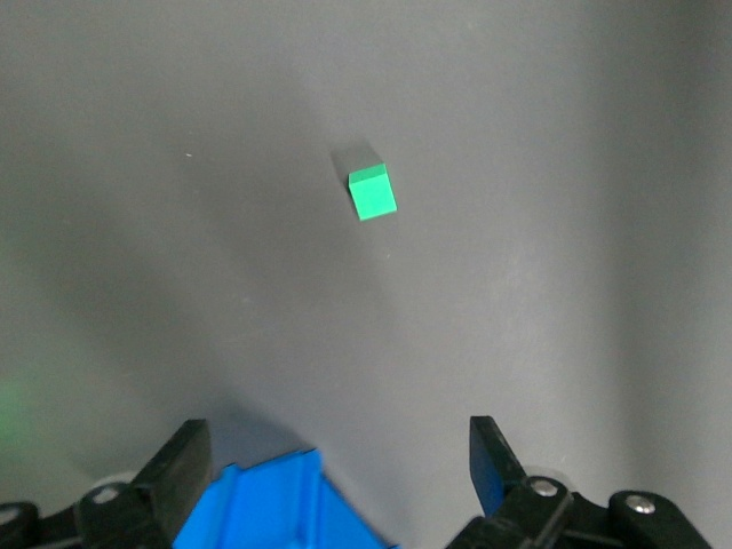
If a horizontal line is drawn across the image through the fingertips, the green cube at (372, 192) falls above it.
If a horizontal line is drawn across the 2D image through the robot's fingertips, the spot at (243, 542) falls below it.
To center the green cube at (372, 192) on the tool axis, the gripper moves 0.01 metres to the right and 0.12 metres up.
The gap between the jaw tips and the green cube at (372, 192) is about 0.26 metres.
